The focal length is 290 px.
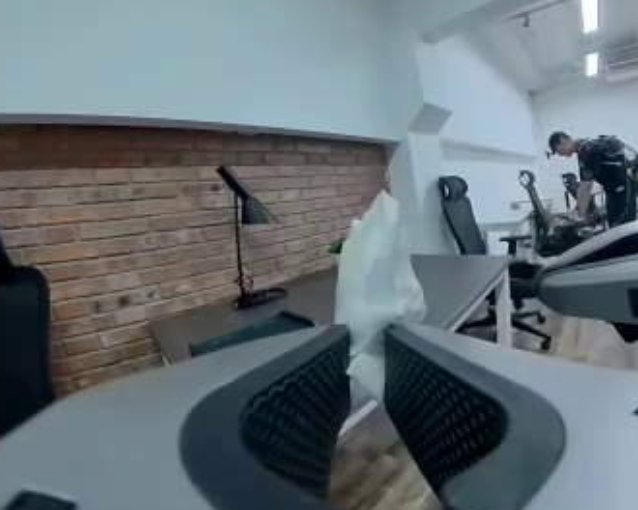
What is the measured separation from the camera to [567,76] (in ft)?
11.973

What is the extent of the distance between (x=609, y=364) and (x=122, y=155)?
2.496m

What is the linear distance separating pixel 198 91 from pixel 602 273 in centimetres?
119.1

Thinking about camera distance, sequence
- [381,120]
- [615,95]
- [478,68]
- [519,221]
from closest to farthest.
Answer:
1. [381,120]
2. [519,221]
3. [478,68]
4. [615,95]

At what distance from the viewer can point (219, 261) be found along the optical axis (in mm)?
1198

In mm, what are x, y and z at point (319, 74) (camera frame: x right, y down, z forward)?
(-23, -908, 1290)

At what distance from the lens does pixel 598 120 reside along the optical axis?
3451mm

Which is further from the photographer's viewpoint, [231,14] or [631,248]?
[231,14]

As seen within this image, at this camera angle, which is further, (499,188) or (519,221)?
(499,188)

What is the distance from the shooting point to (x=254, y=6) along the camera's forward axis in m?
1.017

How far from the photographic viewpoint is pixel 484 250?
1911 millimetres

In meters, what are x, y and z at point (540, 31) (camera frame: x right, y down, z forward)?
(3.181, -3.145, 2.603)

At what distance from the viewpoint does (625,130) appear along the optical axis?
10.362 ft

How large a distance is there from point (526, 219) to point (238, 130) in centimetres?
233.0

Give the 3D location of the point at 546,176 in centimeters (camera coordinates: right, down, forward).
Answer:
(428.4, -130.4, 431.3)

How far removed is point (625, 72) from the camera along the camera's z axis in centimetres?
279.7

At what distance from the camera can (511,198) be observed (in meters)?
3.818

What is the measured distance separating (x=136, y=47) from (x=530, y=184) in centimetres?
307.9

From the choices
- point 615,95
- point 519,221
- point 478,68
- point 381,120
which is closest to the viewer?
point 381,120

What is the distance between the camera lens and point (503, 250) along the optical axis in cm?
213.4

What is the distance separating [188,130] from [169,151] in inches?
4.65

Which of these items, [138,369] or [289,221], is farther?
[289,221]

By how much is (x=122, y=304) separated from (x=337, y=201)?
1102 millimetres
